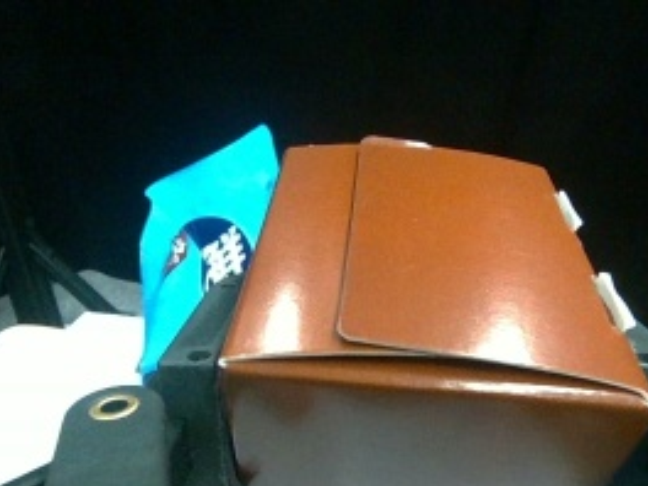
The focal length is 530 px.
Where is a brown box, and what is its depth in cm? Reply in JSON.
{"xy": [445, 408], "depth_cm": 6.8}
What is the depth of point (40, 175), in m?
1.340
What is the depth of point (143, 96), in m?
1.169
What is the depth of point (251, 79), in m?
1.084
